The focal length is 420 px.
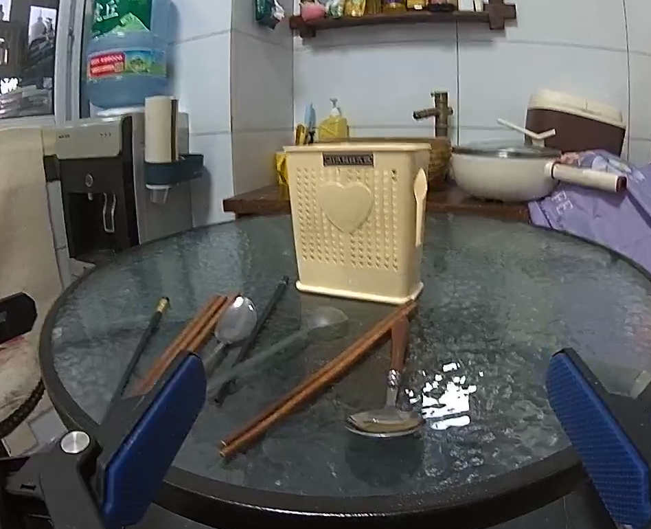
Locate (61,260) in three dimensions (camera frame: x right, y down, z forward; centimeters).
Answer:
(-83.2, 0.4, 113.9)

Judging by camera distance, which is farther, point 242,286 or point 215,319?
point 242,286

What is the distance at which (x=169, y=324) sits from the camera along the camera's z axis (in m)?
0.39

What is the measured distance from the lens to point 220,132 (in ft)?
3.79

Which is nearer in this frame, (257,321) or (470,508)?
(470,508)

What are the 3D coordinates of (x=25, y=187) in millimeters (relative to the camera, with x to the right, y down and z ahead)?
(-880, -197, 982)

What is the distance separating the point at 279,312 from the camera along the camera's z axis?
41.7 cm

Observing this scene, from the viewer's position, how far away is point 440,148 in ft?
3.37

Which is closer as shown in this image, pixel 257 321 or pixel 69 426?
pixel 69 426

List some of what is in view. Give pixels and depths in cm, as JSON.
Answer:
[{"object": "wooden-handled spoon", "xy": [390, 404], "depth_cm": 26.7}, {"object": "pan", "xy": [501, 173], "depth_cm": 87.0}]

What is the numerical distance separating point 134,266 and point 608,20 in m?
1.49

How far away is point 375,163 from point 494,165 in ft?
1.98

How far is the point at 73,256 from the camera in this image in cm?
113.8

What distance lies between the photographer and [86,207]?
3.605ft

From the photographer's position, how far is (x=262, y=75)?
1.25 meters

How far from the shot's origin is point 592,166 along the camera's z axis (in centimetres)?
77.8

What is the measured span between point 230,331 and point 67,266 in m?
1.08

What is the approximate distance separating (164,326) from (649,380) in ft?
1.40
